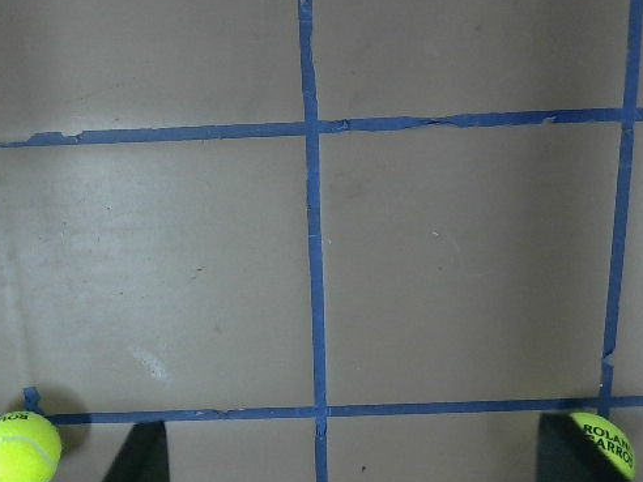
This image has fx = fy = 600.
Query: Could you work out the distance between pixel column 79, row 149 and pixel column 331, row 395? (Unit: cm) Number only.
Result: 28.5
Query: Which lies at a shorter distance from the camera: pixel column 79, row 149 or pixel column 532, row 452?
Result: pixel column 79, row 149
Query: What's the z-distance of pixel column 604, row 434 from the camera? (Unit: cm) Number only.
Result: 48.8
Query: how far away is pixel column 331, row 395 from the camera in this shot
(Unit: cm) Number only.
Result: 51.7
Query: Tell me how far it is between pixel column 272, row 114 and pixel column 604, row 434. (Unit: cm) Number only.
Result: 36.1
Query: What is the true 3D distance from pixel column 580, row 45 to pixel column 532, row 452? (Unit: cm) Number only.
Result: 33.9
